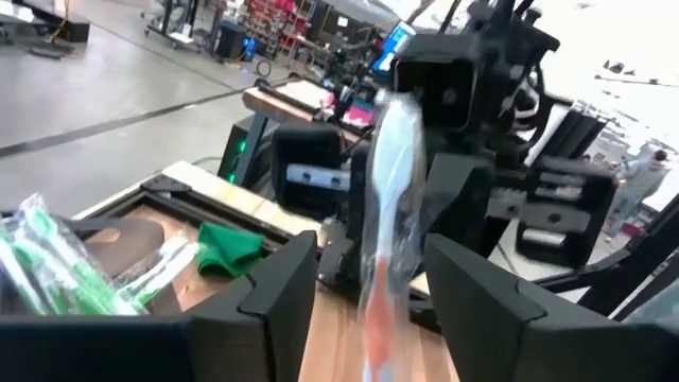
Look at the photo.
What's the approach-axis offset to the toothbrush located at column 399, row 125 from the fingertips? Roughly 0.017 m.
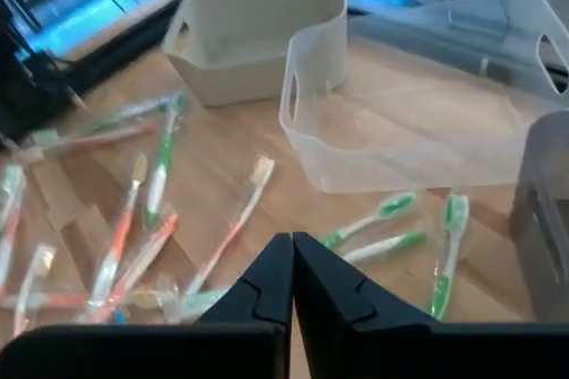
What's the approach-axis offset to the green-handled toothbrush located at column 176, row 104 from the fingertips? Roughly 0.360 m.
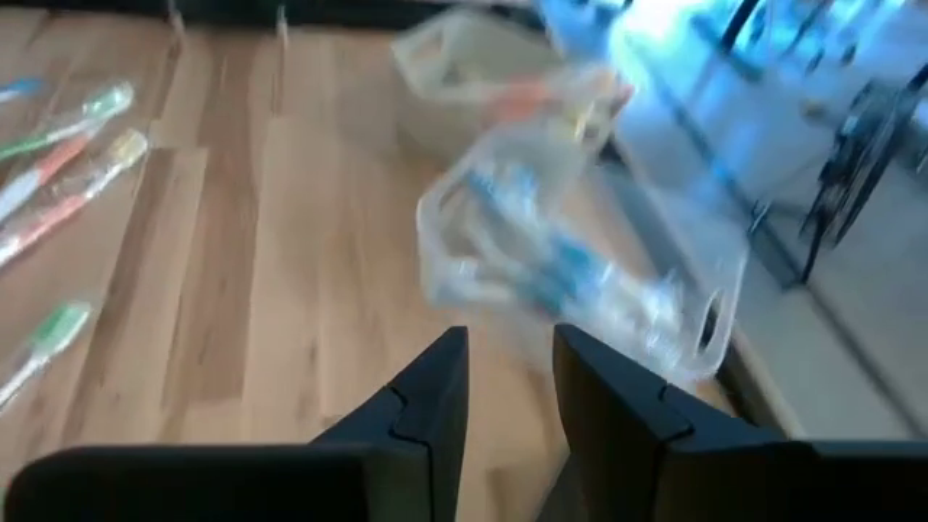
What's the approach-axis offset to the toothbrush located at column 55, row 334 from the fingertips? Roughly 0.141 m.
